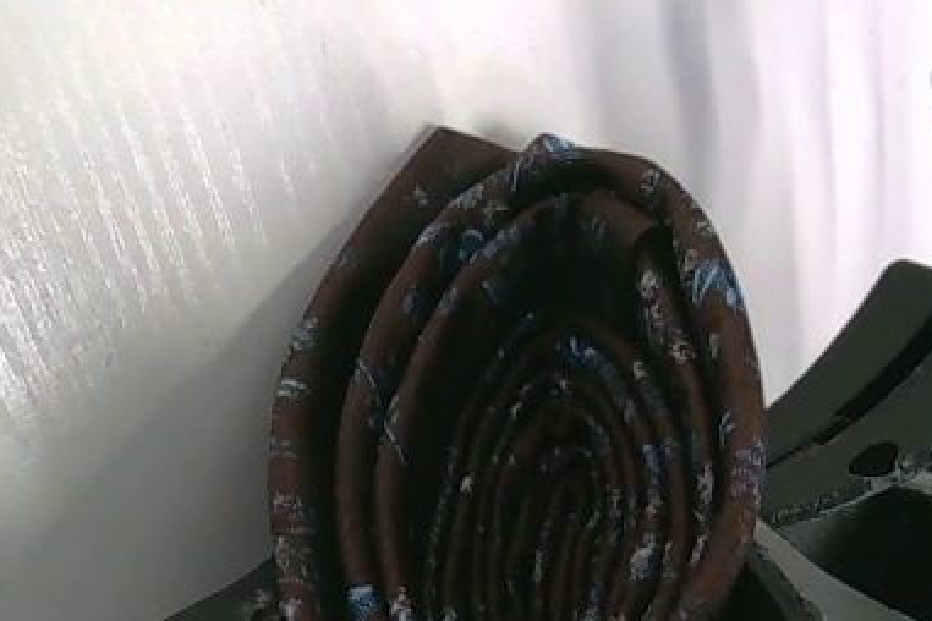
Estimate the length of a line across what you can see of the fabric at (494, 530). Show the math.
True size ≈ 5.7 cm
Opposite edges: (273, 499), (741, 565)
Size in the image = √((741 - 273)² + (565 - 499)²) = 473 px
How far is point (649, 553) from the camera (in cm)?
11.7
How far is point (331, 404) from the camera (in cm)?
12.7
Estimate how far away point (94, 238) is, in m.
0.107
